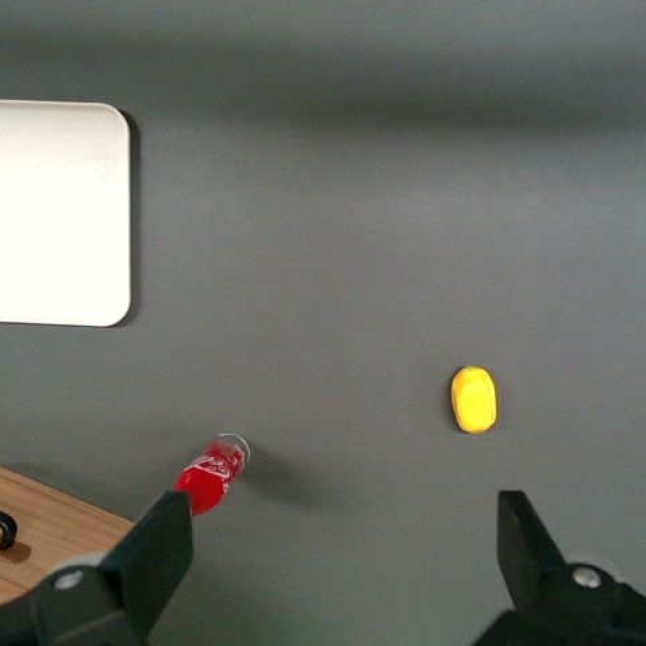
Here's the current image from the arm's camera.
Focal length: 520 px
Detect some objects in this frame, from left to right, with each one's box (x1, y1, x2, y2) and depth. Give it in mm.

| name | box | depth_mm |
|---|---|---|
| red soda bottle | [174, 434, 250, 516] | 542 |
| yellow computer mouse | [451, 366, 497, 434] | 607 |

